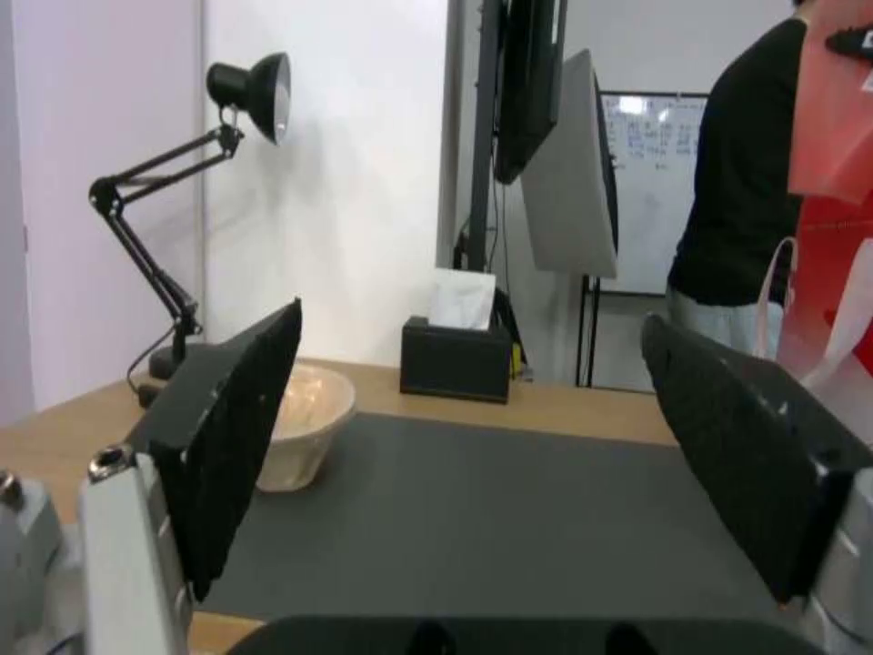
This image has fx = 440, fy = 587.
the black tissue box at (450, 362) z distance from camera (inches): 31.2
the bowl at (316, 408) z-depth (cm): 58.3
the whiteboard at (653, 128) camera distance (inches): 101.7
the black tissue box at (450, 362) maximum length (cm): 19.5
